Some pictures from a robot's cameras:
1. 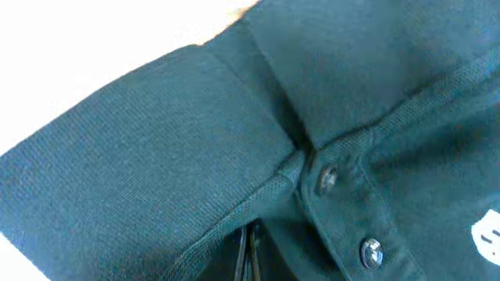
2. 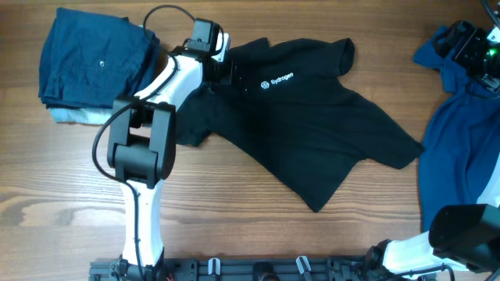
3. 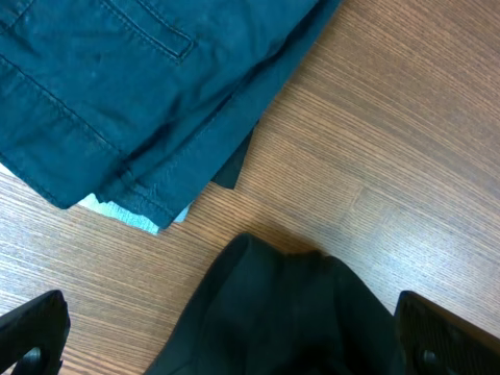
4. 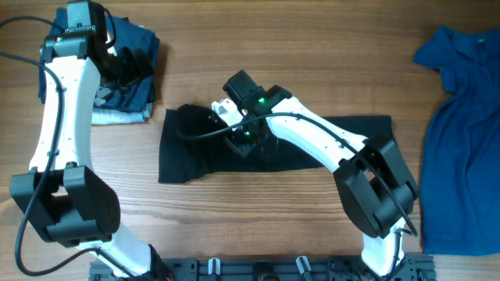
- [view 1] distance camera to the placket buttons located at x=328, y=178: 9.9 centimeters.
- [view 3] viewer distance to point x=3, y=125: 15.2 centimeters.
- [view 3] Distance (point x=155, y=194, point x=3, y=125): 8.1 centimeters.
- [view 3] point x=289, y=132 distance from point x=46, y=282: 21.5 centimeters.
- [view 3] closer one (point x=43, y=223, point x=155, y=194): Point x=155, y=194.
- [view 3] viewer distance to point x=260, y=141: 25.8 centimeters.
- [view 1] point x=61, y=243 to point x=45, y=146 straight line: 2.9 centimeters.
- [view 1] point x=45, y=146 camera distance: 7.4 centimeters.
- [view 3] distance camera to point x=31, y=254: 23.7 centimeters.
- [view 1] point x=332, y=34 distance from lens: 10.0 centimeters.
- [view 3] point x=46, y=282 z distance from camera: 24.2 centimeters.
